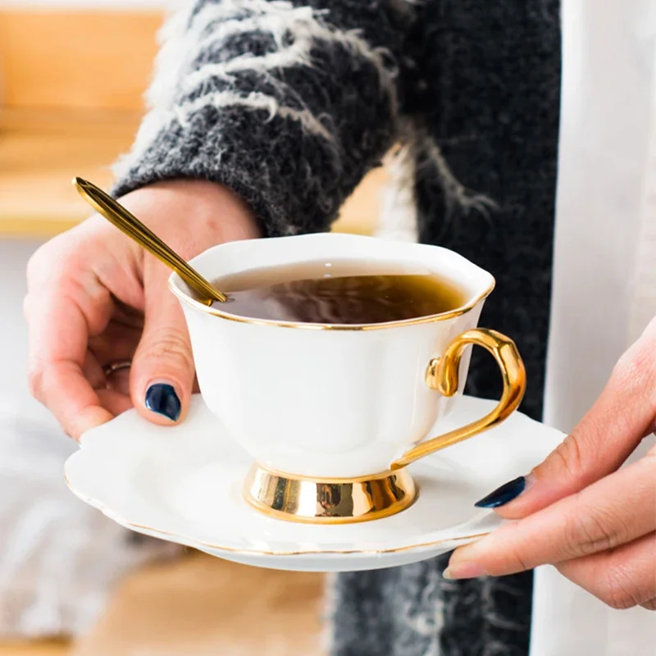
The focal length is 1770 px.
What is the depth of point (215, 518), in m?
0.59
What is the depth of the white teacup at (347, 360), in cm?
56.5
